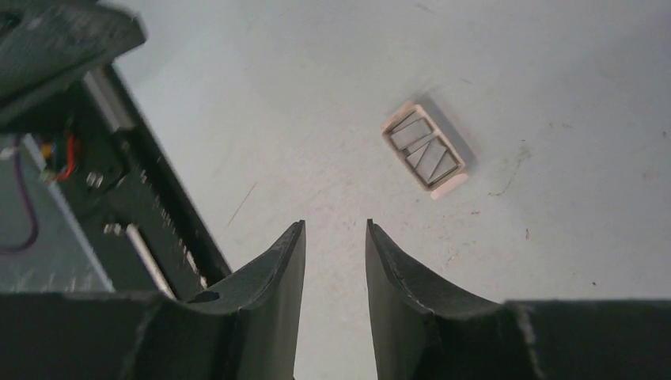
The surface at [120, 43] and the surface at [20, 189] are 15.8 in apart.
The depth of the surface at [517, 269] exceeds that of the surface at [120, 43] by 4.6 in.
The z-distance from the camera to the surface at [20, 189] is 15.7 in.
In this image, the depth of the surface at [89, 195] is roughly 14.2 in.
The surface at [621, 38] lies at roughly 8.0 in from the camera.
